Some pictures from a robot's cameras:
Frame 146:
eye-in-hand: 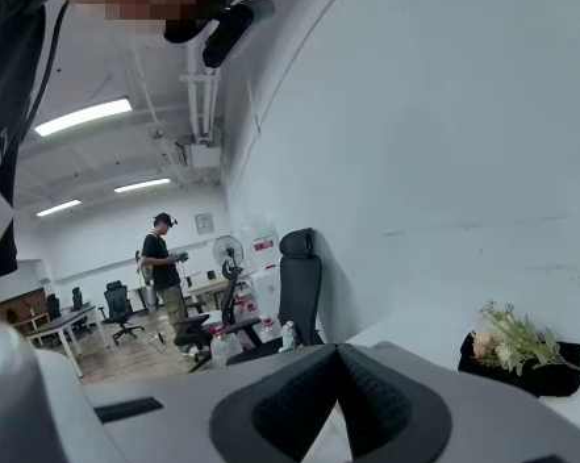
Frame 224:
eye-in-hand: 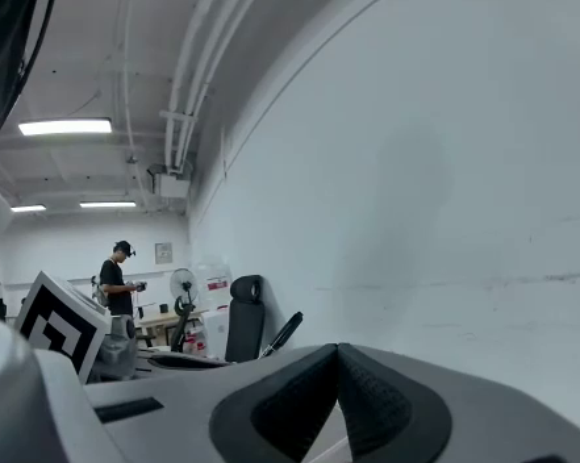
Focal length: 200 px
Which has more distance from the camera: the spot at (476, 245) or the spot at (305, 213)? It would be the spot at (305, 213).
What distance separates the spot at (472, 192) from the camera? Its depth is about 314 mm.
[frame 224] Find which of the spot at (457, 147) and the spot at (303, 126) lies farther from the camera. The spot at (303, 126) is further away.
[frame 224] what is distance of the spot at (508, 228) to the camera It's roughly 248 mm from the lens.
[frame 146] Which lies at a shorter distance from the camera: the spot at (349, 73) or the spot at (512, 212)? The spot at (512, 212) is closer to the camera.
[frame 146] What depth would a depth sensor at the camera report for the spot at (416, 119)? Somewhere near 446 mm.
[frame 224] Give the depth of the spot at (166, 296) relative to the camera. That's 4595 mm.
